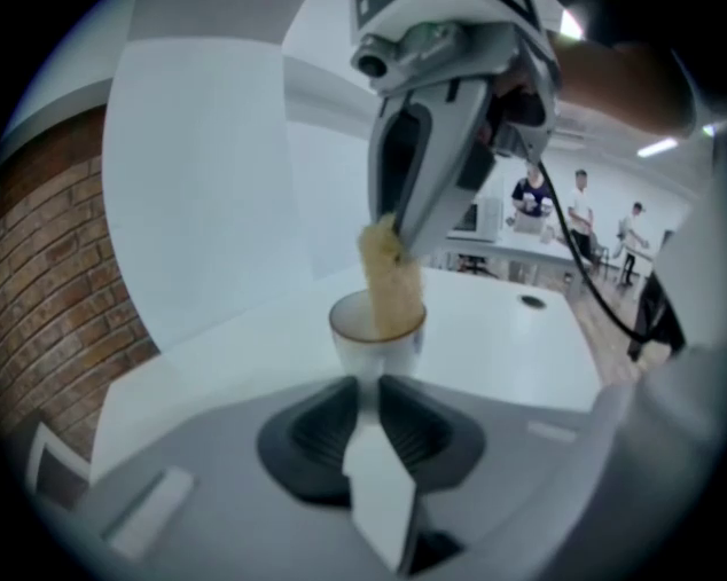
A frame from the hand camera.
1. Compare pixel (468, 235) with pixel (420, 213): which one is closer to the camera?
pixel (420, 213)
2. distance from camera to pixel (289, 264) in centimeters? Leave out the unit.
40.8
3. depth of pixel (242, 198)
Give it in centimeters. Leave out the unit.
29.3
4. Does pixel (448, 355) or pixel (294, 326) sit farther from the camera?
pixel (294, 326)
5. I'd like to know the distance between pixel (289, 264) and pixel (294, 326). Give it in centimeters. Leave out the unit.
18.7
